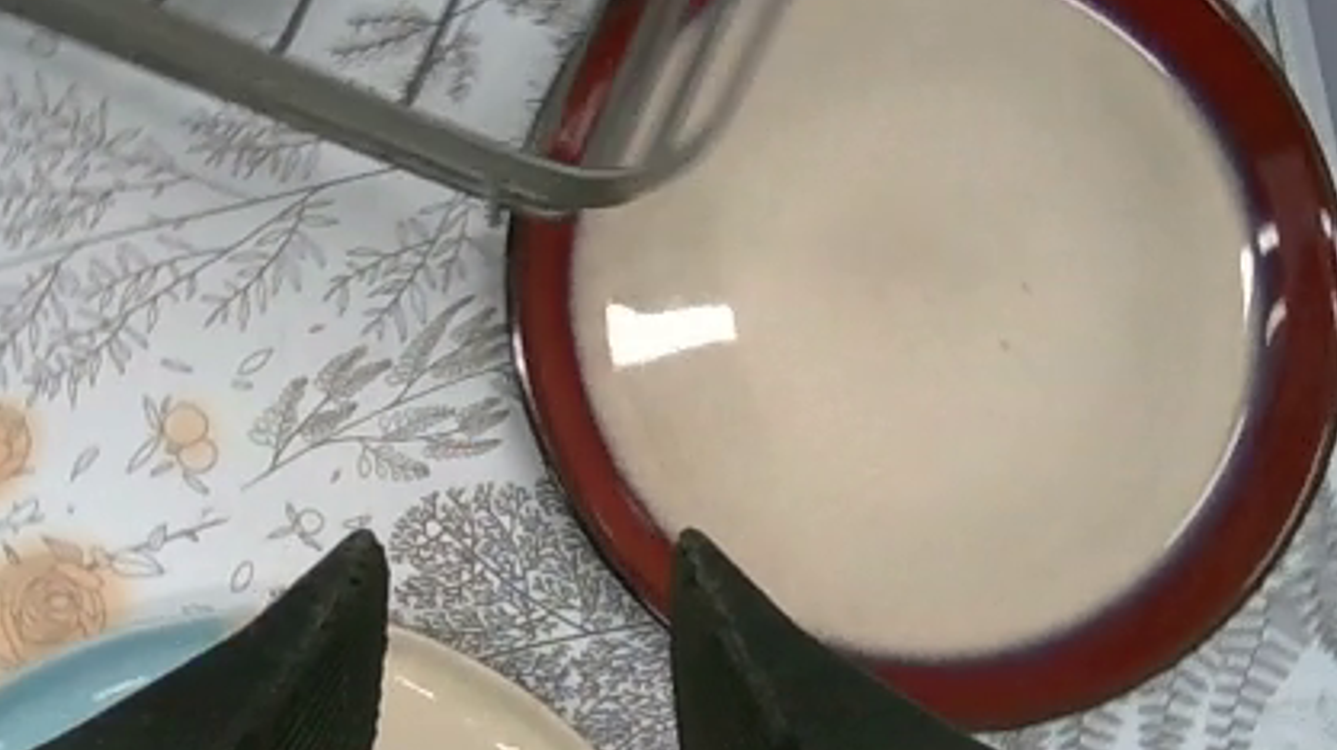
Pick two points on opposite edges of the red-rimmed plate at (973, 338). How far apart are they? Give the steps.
Actual size ≈ 16.5 cm
Edges: (737, 109), (1239, 601)
Size in the image = √((1239 − 737)² + (601 − 109)²) = 703 px
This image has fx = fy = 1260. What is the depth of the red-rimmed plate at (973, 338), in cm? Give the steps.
Distance from the camera = focal length × actual size / size in the image = 1260 × 16.5 / 703 = 29.6 cm
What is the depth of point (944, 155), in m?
0.308
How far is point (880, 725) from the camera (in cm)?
8.9
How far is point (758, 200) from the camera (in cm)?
30.7
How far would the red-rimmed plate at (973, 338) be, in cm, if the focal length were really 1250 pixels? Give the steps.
Distance from the camera = focal length × actual size / size in the image = 1250 × 16.5 / 703 = 29.3 cm
